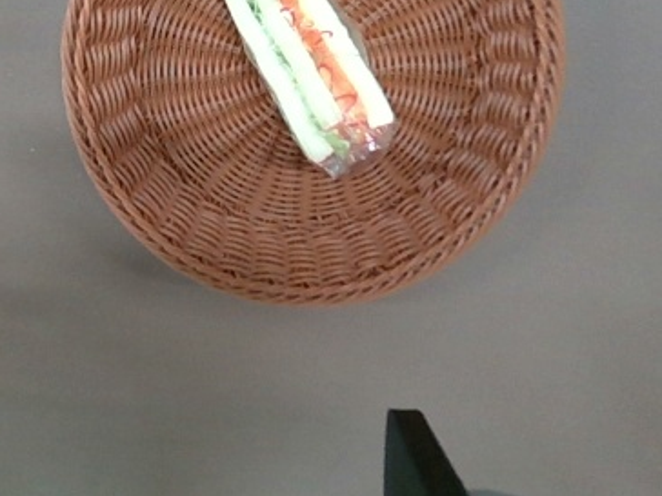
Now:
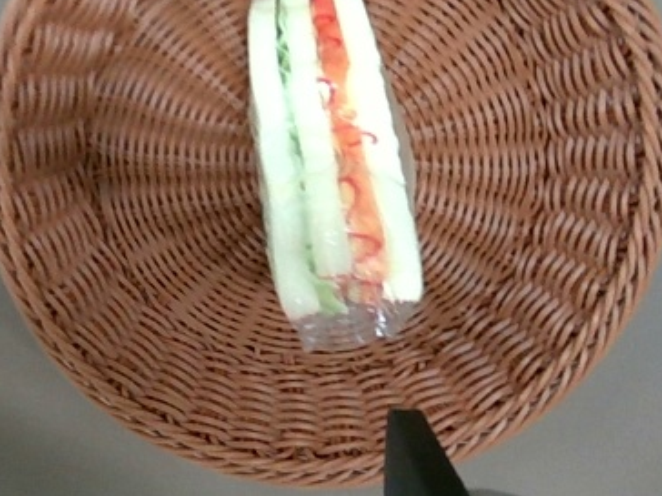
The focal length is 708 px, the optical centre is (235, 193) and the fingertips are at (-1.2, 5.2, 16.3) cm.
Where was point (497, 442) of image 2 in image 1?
[504, 210]
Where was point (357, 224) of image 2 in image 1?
[337, 90]
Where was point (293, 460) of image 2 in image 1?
[370, 277]
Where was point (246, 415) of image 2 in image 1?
[327, 262]
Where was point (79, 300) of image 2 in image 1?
[182, 226]
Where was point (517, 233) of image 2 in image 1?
[469, 59]
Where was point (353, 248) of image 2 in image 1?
[340, 105]
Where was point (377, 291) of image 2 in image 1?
[365, 126]
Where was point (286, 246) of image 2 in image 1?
[299, 121]
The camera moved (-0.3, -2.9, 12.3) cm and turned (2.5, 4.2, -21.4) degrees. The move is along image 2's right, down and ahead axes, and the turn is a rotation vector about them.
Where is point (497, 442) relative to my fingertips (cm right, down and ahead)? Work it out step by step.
Match in image 1: (504, 210)
Lens distortion: small
Without the rotation = (504, 210) rotated by (-2.5, -4.2, 21.4) degrees = (419, 325)
Disparity in y = 325 − 442 = -117 px
Pixels from centre = 325 − 193 = 132 px
Depth = (focal length × move down − pixels from centre × move ahead) ÷ disparity = (708 × (-2.9) − 132 × 12.3) ÷ (-117) = (-2053.2 − 1623.6) ÷ (-117) = -3676.8 ÷ (-117) = 31.4 cm
Right of the camera ≈ 11.7 cm
Down from the camera ≈ 11.2 cm
From the fingertips = (right, down, depth) − fingertips = (11.7, 11.2, 31.4) − (-1.2, 5.2, 16.3) = (12.9, 6.0, 15.1) cm
Between the fingers? no
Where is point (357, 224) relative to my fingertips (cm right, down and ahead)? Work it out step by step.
Match in image 1: (337, 90)
Lens distortion: small
Without the rotation = (337, 90) rotated by (-2.5, -4.2, 21.4) degrees = (310, 156)
Disparity in y = 156 − 224 = -68 px
Pixels from centre = 156 − 193 = -37 px
Depth = (focal length × move down − pixels from centre × move ahead) ÷ disparity = (708 × (-2.9) − (-37) × 12.3) ÷ (-68) = (-2053.2 − (-455.1)) ÷ (-68) = -1598.1 ÷ (-68) = 23.5 cm
Right of the camera = (x − centre x) × depth ÷ focal length = (357 − 235) × 23.5 ÷ 708 = 4.0 cm
Down from the camera = (y − centre y) × depth ÷ focal length = (224 − 193) × 23.5 ÷ 708 = 1.0 cm
From the fingertips = (right, down, depth) − fingertips = (4.0, 1.0, 23.5) − (-1.2, 5.2, 16.3) = (5.2, -4.2, 7.2) cm
Between the fingers? no
